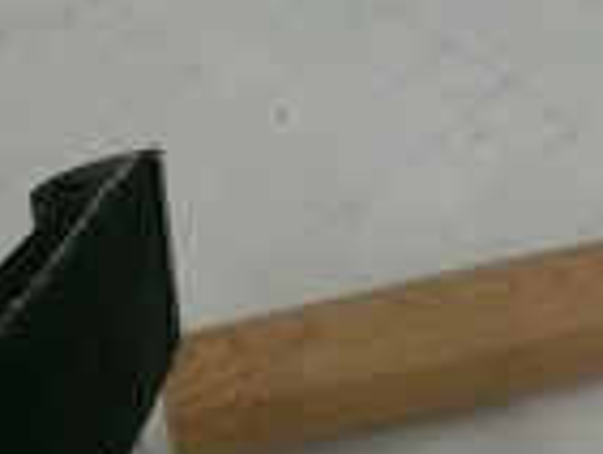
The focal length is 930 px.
which is nearer, the surface at column 113, row 297 or the surface at column 532, row 212
Use a full sentence.
Of the surface at column 113, row 297 and the surface at column 532, row 212, the shallower in depth is the surface at column 113, row 297.

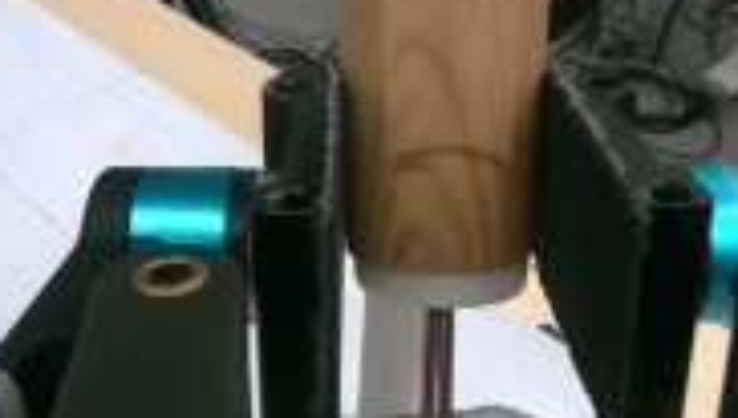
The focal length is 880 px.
which is nearer, the surface at column 456, row 123 or the surface at column 480, row 351
Use a full sentence.
Of the surface at column 456, row 123 and the surface at column 480, row 351, the shallower in depth is the surface at column 456, row 123.

